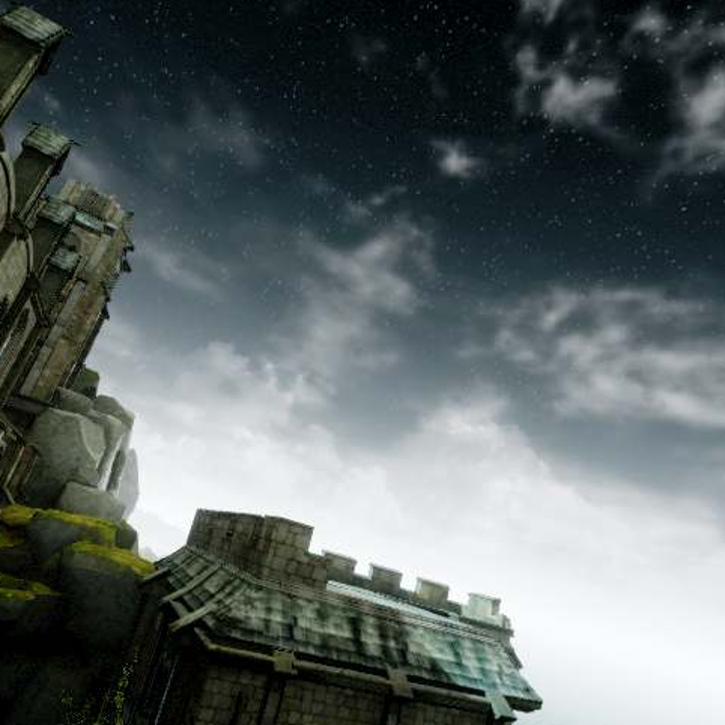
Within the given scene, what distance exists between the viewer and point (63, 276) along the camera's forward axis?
3029 cm

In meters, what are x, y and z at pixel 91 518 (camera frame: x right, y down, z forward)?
(-15.56, 8.92, 26.09)

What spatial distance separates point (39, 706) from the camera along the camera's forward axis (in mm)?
18907

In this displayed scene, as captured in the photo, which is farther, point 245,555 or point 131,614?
point 131,614

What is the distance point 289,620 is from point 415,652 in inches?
179

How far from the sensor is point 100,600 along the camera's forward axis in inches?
861

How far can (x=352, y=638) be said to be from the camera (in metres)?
14.6

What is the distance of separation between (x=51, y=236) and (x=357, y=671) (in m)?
25.6

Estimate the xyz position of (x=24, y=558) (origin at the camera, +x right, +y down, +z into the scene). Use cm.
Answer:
(-1682, 977, 2239)

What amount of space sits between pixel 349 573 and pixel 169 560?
37.8ft

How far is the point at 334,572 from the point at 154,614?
12.5 m

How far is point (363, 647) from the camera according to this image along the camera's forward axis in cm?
1451

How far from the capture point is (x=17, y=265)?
72.7ft

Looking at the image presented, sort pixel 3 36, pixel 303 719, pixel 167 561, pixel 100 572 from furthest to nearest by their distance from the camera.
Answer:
pixel 167 561 → pixel 100 572 → pixel 3 36 → pixel 303 719

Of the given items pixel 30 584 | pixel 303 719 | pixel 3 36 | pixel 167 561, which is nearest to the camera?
pixel 303 719

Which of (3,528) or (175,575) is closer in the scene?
(175,575)

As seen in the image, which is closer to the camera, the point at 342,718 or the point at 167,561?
the point at 342,718

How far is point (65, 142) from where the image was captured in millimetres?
21231

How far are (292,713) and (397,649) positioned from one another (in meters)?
3.98

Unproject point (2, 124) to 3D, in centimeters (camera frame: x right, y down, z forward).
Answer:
(-1187, -780, 1512)

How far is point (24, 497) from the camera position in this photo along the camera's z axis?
1037 inches

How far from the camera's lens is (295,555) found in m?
15.2

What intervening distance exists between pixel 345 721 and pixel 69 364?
30.1 m
